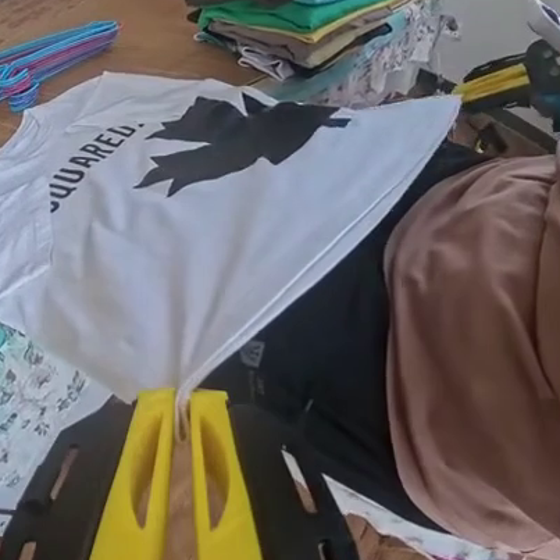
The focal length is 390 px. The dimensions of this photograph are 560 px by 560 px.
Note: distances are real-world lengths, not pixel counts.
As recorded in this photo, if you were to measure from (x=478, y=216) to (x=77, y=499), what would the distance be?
0.376 meters

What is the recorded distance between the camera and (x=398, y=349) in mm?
353

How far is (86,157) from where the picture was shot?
0.604 m

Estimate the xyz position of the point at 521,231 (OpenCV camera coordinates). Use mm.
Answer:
(199, -50, 306)

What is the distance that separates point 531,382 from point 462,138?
6.084 ft

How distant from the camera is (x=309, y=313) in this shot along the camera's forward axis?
1.271 ft

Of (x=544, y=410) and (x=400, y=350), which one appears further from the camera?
(x=400, y=350)

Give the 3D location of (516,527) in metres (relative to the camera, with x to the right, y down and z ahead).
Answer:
(0.214, 0.187, 0.265)

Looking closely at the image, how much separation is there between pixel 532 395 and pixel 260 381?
239 millimetres

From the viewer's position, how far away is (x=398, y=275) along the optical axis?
1.264 feet

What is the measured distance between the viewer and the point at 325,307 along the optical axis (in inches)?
15.30

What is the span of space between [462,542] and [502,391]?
0.253 m

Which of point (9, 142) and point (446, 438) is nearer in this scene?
point (446, 438)

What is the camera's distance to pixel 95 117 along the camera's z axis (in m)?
0.683

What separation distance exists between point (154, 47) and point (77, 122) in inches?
15.75

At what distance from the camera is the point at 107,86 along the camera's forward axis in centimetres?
75.3

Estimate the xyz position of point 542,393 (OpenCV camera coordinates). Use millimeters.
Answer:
(185, 64, 240)

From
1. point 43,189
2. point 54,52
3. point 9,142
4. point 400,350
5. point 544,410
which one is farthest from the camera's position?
point 54,52

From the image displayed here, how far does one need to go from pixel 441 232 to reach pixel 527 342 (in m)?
0.148

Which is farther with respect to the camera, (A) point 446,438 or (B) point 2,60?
(B) point 2,60

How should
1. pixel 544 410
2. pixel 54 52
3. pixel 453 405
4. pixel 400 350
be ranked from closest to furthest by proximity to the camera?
pixel 544 410 < pixel 453 405 < pixel 400 350 < pixel 54 52

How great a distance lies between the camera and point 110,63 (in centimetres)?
88.8

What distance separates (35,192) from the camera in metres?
0.562
